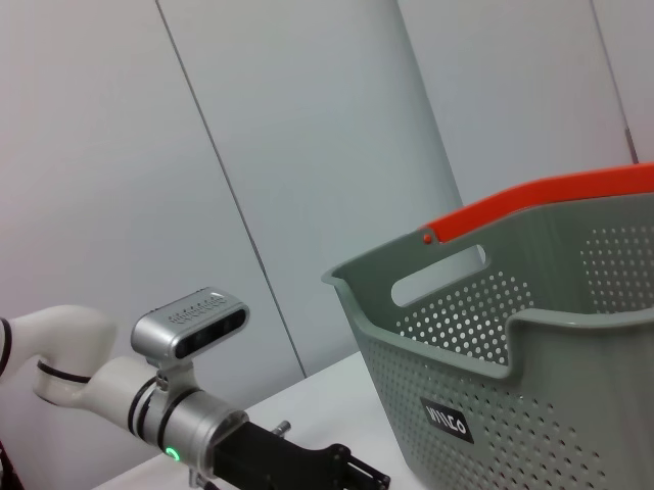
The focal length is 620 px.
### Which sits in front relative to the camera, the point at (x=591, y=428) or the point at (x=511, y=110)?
It's the point at (x=591, y=428).

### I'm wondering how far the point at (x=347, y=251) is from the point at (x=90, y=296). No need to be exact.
My estimate is 37 cm.

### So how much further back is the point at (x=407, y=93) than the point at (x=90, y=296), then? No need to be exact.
By about 13 cm.

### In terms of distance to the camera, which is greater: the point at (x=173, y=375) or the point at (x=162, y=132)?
The point at (x=162, y=132) is deeper.

